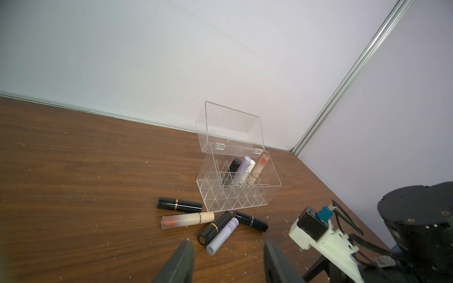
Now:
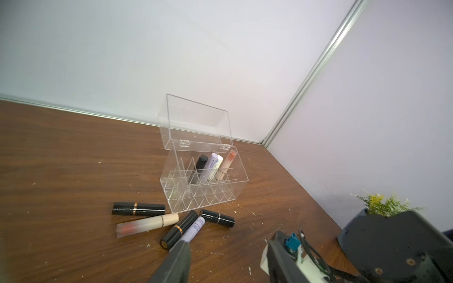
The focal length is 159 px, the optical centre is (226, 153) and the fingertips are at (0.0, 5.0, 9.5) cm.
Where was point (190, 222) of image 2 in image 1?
[225, 222]
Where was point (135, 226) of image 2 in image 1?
[177, 220]
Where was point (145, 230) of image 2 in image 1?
[185, 225]
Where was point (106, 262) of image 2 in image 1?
[153, 249]
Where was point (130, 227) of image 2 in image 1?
[172, 221]
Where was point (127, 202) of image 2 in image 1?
[170, 198]
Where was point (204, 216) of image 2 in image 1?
[238, 217]
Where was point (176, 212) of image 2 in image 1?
[212, 211]
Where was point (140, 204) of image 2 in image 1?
[181, 201]
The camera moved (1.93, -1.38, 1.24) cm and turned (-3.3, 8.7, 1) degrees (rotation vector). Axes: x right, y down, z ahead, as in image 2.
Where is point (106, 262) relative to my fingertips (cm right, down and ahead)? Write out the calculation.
Same point in image 1: (153, 249)
Lens distortion: small
With the camera's turn undone = (153, 249) rotated by (3.3, -8.7, -1) degrees = (126, 246)
Disparity in x = 126 - 106 = 20 px
Pixels from centre = 126 - 226 = -100 px
Depth = (focal length · move right - pixels from centre · move ahead) / disparity = (159 · 1.93 - (-100) · 1.24) / 20 = (306.87 - (-124)) / 20 = 430.87 / 20 = 21.5 cm
Right of the camera ≈ -16.3 cm
Down from the camera ≈ 13.7 cm
From the fingertips = (right, down, depth) - fingertips = (-16.3, 13.7, 21.5) - (0.0, 5.0, 9.5) = (-16.3, 8.7, 12.0) cm
If I closed now, would that point be between the fingertips? no
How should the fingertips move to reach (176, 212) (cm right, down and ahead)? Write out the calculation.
Same point in image 1: (212, 211)
Lens distortion: small, but non-square pixels can throw off triangulation
Depth ≈ 29.9 cm
Right of the camera ≈ -9.4 cm
Down from the camera ≈ 10.3 cm
From the fingertips = (right, down, depth) - fingertips = (-9.4, 10.3, 29.9) - (0.0, 5.0, 9.5) = (-9.4, 5.3, 20.4) cm
If I closed now, would that point be between the fingertips? no
